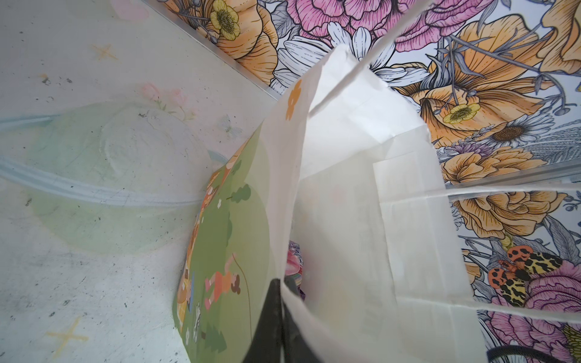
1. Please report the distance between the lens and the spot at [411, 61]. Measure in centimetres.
It's about 38.8 centimetres away.
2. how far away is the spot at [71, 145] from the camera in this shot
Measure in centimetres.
About 24.0 centimetres.
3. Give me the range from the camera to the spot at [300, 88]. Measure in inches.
5.0 inches or so.
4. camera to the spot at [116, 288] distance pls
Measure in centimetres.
23.1 centimetres, roughly.
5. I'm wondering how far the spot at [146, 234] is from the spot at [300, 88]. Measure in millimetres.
Approximately 259 millimetres.
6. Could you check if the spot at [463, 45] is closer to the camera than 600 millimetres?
Yes.
